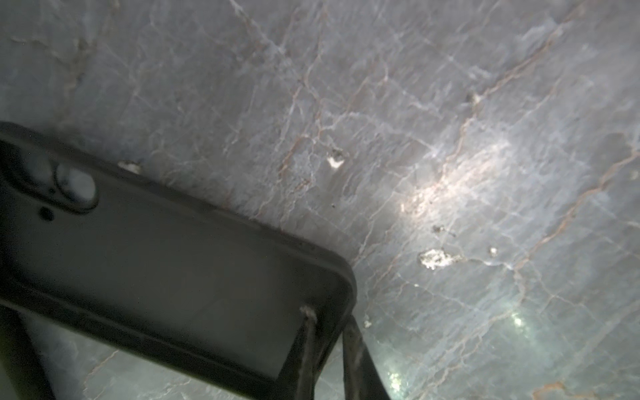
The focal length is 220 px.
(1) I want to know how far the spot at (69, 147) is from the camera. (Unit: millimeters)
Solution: approx. 85 millimeters
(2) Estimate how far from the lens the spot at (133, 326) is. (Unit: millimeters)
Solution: approx. 103 millimeters
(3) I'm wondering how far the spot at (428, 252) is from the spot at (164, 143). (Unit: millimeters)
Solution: approx. 107 millimeters
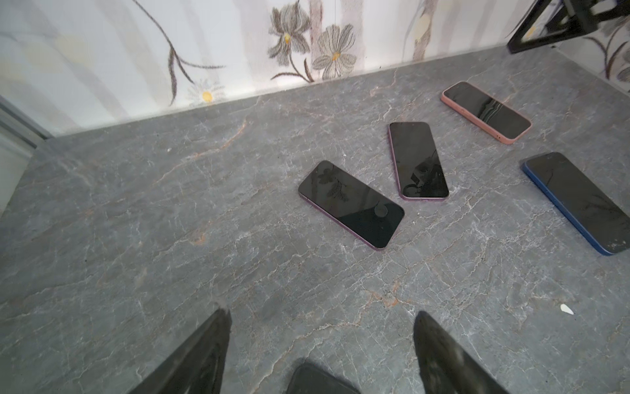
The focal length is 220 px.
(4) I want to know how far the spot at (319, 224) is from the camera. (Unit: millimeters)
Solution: approx. 305 millimeters
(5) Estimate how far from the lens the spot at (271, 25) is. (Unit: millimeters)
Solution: approx. 407 millimeters
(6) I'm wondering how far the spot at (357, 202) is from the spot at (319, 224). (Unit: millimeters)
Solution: approx. 61 millimeters
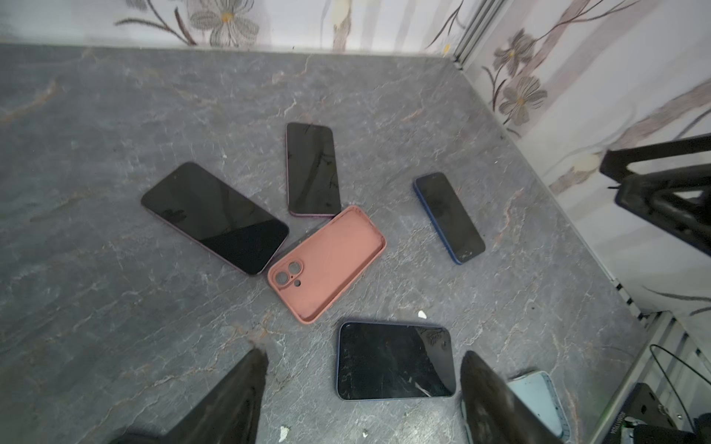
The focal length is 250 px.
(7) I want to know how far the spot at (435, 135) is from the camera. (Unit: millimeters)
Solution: approx. 492 millimeters
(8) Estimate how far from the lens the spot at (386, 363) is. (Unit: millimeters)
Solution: approx. 279 millimeters
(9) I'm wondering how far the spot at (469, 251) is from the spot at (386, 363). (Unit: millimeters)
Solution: approx. 204 millimeters
